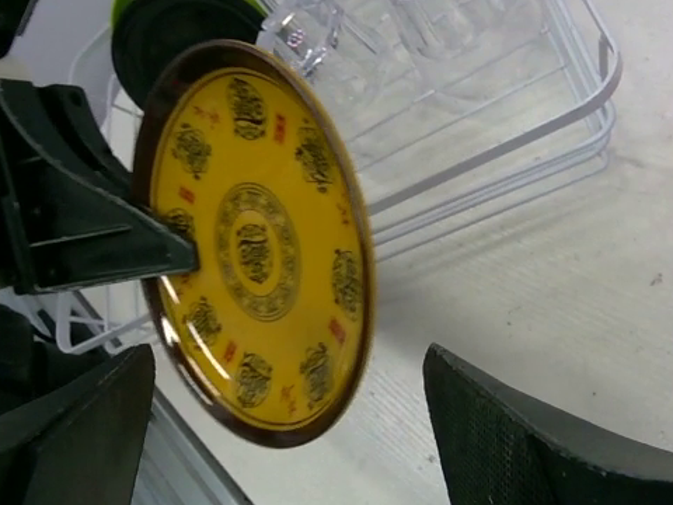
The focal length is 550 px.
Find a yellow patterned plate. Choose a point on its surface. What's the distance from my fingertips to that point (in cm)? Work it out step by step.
Where the fingertips would meet: at (285, 339), depth ~ 14.9 cm
Yellow patterned plate: at (243, 164), depth ~ 21.3 cm
Ahead = object depth - fingertip depth = 21.3 - 14.9 = 6.4 cm
Right of the fingertips ~ -1.7 cm
Down from the fingertips ~ -5.9 cm
Straight-line distance = sqrt(ahead**2 + right**2 + down**2) = sqrt(6.4**2 + (-1.7)**2 + (-5.9)**2) = 8.9 cm
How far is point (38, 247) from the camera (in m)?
0.258
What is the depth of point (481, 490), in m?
0.107
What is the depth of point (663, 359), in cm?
27.6
